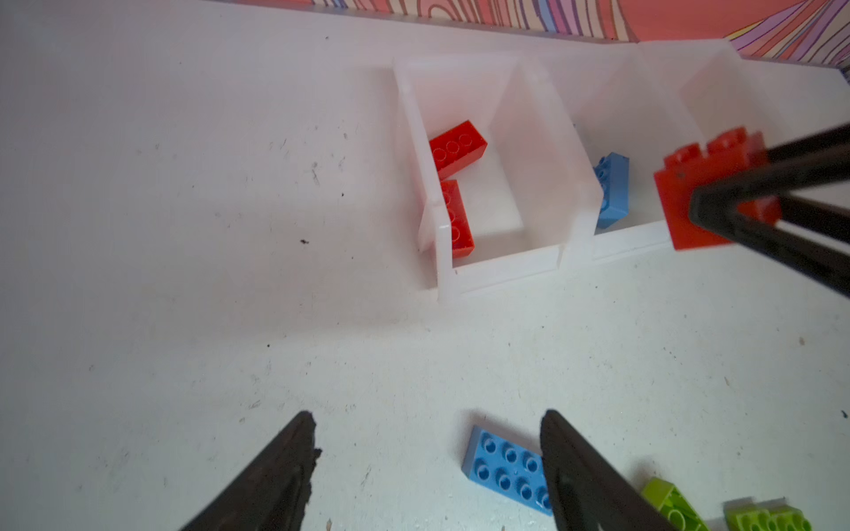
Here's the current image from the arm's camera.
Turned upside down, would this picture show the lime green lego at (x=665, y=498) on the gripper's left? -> Yes.
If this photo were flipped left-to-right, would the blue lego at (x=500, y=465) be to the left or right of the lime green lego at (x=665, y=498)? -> Right.
